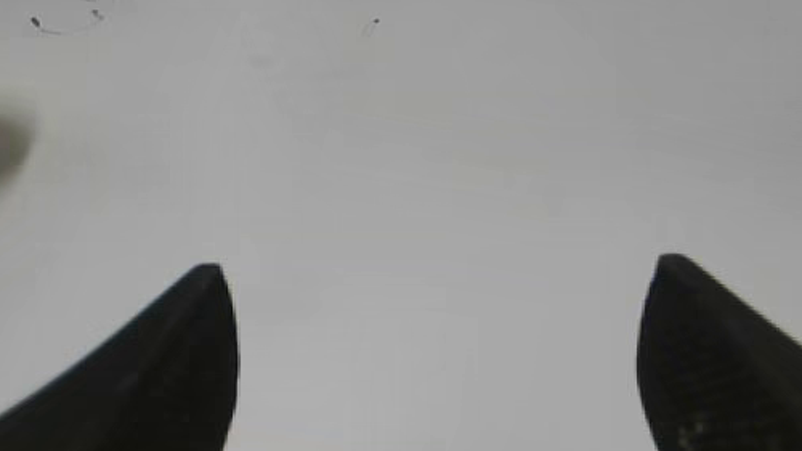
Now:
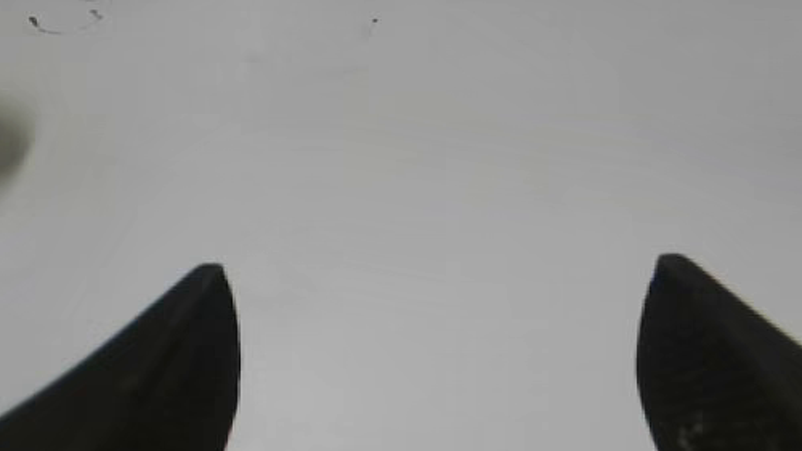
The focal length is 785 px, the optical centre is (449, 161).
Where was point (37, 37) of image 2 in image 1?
[38, 38]
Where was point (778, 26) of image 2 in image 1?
[778, 26]
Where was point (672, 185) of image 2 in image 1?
[672, 185]
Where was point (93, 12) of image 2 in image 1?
[95, 12]
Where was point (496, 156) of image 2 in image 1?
[496, 156]
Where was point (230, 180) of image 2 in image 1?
[230, 181]
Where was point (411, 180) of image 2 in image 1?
[411, 181]
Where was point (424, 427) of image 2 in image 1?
[424, 428]
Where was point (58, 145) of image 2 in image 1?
[59, 146]
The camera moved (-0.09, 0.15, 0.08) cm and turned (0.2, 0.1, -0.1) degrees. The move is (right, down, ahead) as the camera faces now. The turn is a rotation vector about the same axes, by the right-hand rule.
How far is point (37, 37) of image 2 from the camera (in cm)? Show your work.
Match in image 1: (38, 38)
Lens distortion: small
With the camera's turn undone = (38, 38) rotated by (-0.2, -0.1, 0.1) degrees = (37, 40)
Shift in y = 40 − 37 = 3 px, too small to triangulate
Depth ≈ 48.0 cm
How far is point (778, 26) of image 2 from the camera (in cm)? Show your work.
Match in image 1: (778, 26)
Lens distortion: small
With the camera's turn undone = (778, 26) rotated by (-0.2, -0.1, 0.1) degrees = (776, 29)
Shift in y = 29 − 26 = 3 px, too small to triangulate
Depth ≈ 45.9 cm
